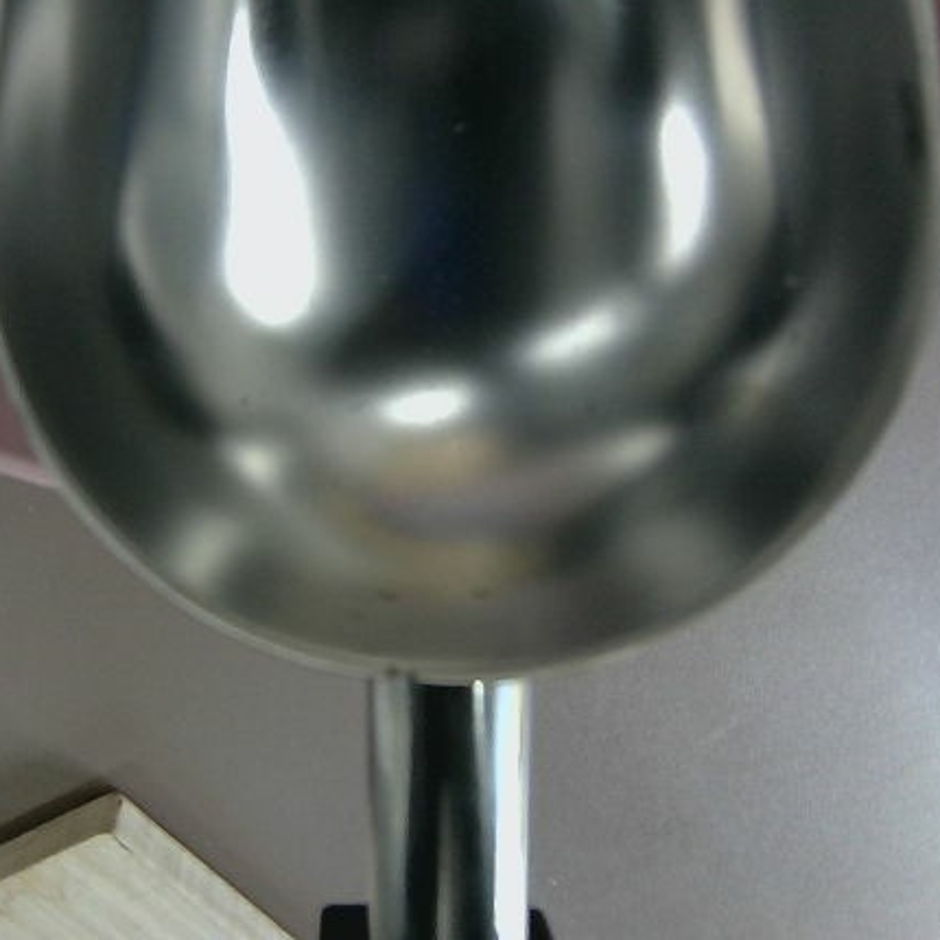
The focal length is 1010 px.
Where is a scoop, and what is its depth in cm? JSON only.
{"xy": [453, 285], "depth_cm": 11.1}
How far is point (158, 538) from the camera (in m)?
0.109
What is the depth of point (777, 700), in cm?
31.9
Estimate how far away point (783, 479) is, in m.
0.118
